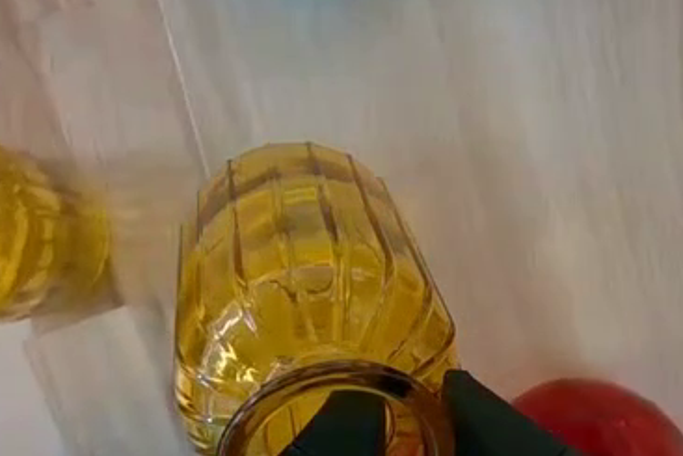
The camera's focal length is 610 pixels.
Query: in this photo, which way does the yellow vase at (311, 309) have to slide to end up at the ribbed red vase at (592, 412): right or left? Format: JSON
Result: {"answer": "right"}
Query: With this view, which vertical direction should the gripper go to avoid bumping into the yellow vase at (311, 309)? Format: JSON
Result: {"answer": "down"}
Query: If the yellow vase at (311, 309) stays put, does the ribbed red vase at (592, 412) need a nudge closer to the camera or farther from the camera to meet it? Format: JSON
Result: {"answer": "closer"}
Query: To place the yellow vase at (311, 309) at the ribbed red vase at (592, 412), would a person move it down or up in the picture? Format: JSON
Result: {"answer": "down"}
